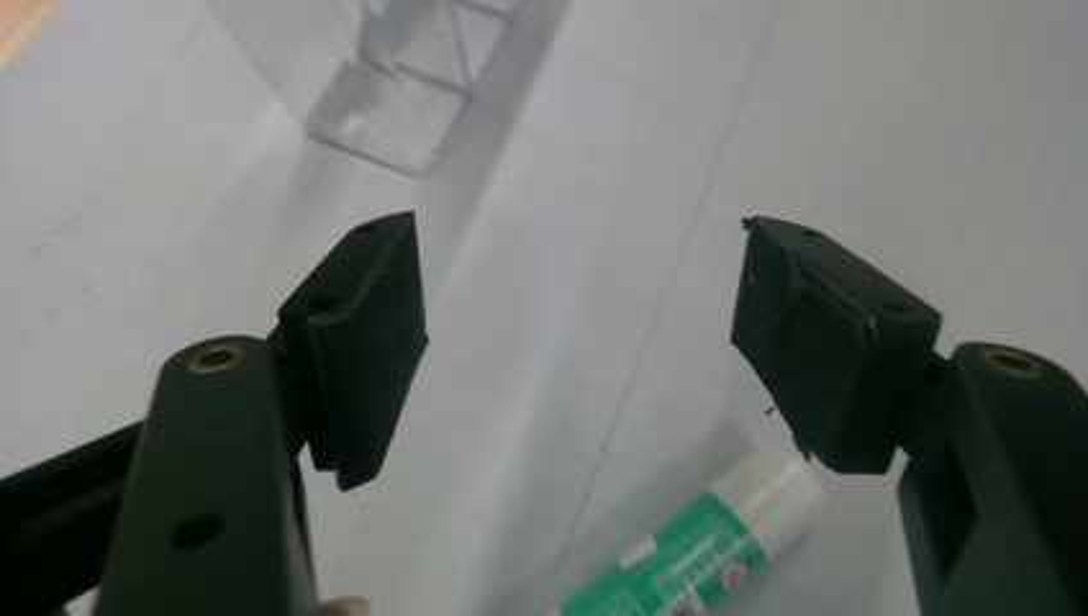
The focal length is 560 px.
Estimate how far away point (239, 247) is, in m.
0.22
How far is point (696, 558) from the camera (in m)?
0.15
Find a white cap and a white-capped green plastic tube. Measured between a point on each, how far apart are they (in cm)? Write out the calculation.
White cap: at (773, 491), depth ≈ 15.9 cm
White-capped green plastic tube: at (686, 568), depth ≈ 15.4 cm
Offset across the image ≈ 3.3 cm
Depth offset = 15.9 − 15.4 = 0.5 cm
Straight-line distance = √(offset across the image² + depth offset²) = √(3.3² + 0.5²) = 3.3 cm
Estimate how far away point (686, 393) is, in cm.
19.3
